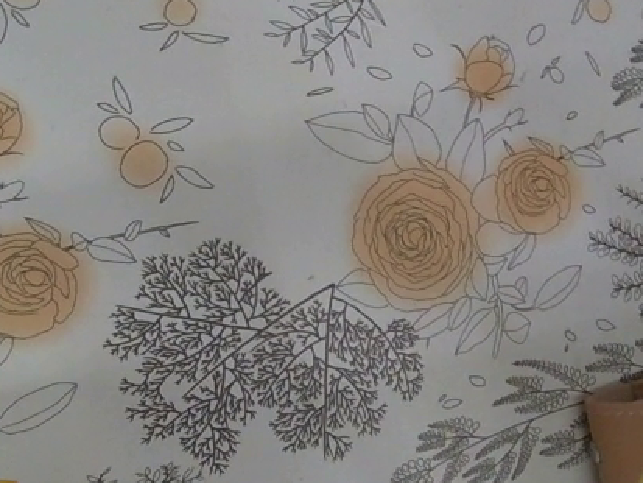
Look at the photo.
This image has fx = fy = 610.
(1) distance camera the spot at pixel (x=101, y=284)
[m] Roughly is fine. Leave out the unit.
Solution: 0.15
(2) How far away does the spot at pixel (x=352, y=49) sit from the point where this was shot, in m? Roughly is fine. Leave out the unit.
Solution: 0.18
(3) what is distance of the spot at pixel (x=203, y=91) to the camera
[m] Roughly is fine. Leave out the unit.
Solution: 0.16
